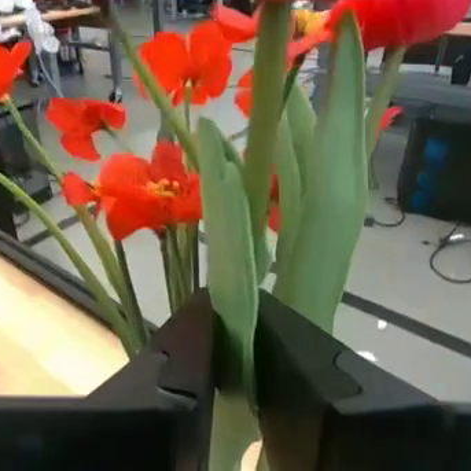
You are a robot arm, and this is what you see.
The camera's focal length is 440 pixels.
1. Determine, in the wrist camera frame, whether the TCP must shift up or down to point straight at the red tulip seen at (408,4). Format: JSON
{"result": "up"}
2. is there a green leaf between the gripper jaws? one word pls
Yes
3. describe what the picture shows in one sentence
Black gripper jaws are closed around a green leaf among red flowers, with a light wood surface on the left and a room with a pale floor and cables behind.
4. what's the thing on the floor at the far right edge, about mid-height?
a black boxy object
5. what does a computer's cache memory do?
It keeps frequently used data close to the processor so it can be accessed faster.
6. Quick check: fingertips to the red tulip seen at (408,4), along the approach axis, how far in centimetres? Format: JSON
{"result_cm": 1.8}
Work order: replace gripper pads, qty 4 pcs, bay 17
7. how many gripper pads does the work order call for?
4 pcs
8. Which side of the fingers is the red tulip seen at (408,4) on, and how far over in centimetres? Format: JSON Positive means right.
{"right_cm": 4.0}
